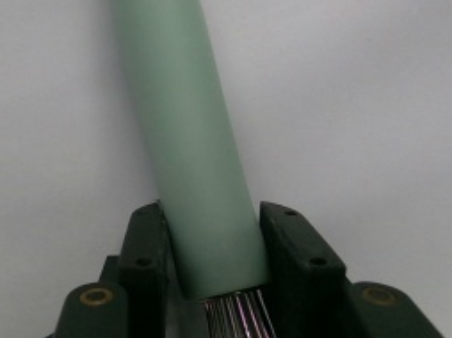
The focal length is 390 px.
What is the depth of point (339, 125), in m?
0.126
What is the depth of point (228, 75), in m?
0.125
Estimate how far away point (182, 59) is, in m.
0.085
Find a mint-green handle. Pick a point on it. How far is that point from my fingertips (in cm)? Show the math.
Where the fingertips would meet: at (205, 239), depth ≈ 11.4 cm
Mint-green handle: at (161, 25), depth ≈ 8.5 cm
Ahead = object depth − fingertip depth = 8.5 − 11.4 = -2.9 cm
Right of the fingertips ≈ -1.2 cm
Down from the fingertips ≈ -4.9 cm
Straight-line distance = √(ahead² + right² + down²) = √((-2.9)² + (-1.2)² + (-4.9)²) = 5.8 cm
